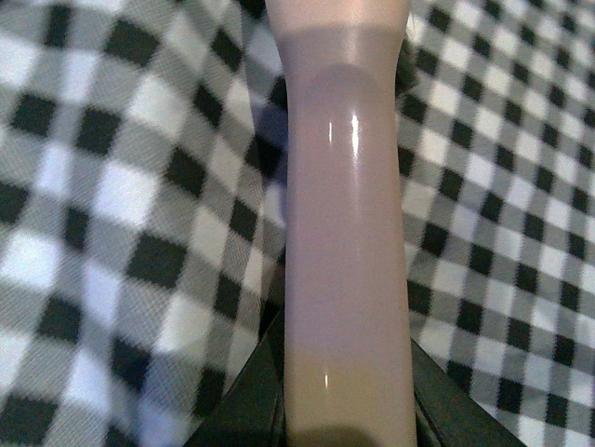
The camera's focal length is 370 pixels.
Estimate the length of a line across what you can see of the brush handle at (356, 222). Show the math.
Real span ≈ 2.3 cm
Edges: (287, 224), (400, 222)
Apparent span = √((400 − 287)² + (224 − 222)²) = 113 px
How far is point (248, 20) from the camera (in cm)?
11.3
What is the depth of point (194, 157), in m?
0.09
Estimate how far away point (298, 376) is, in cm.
6.7
